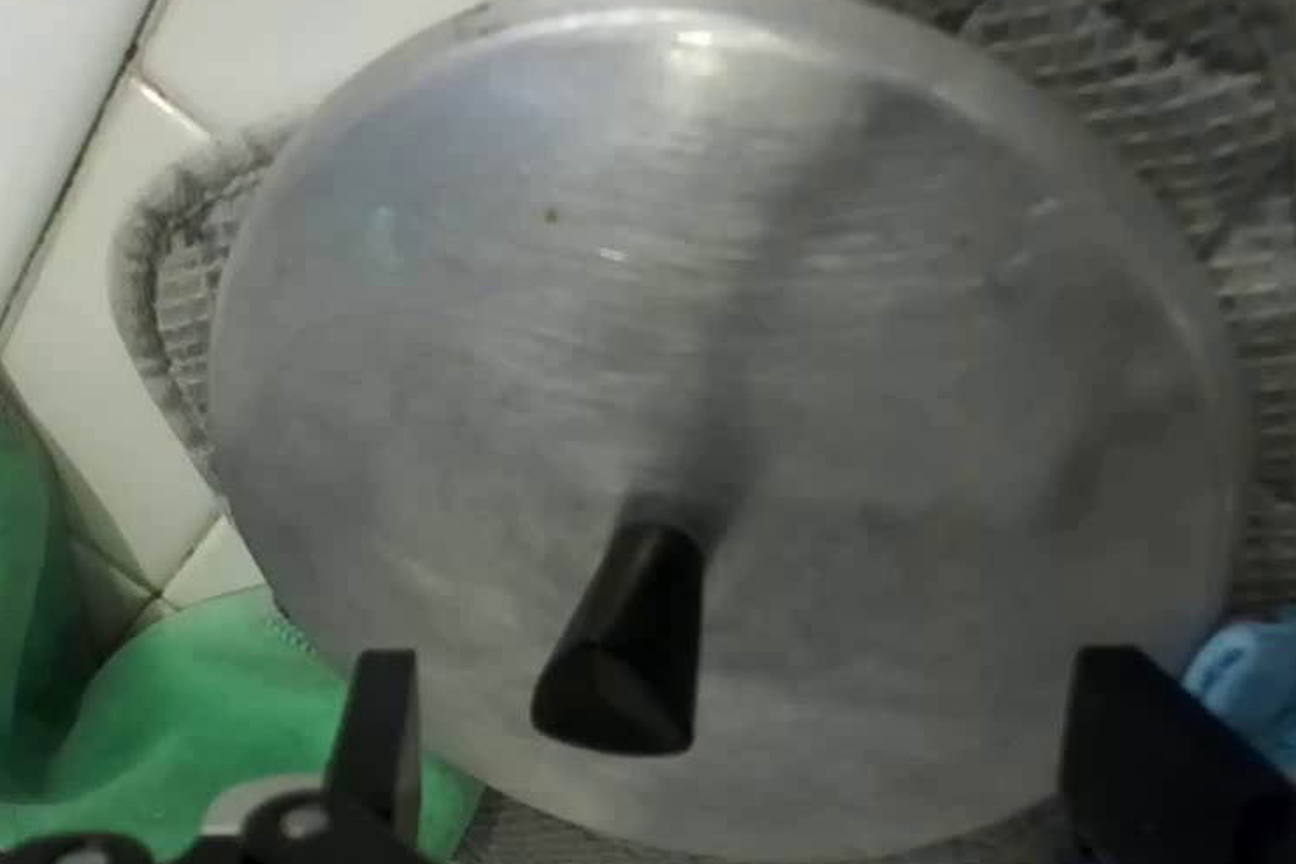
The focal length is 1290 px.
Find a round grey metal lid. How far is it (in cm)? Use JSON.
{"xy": [701, 273], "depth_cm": 16.3}
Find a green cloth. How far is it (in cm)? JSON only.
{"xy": [76, 741], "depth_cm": 26.4}
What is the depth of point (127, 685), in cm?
27.7
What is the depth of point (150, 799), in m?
0.249
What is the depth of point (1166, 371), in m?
0.156
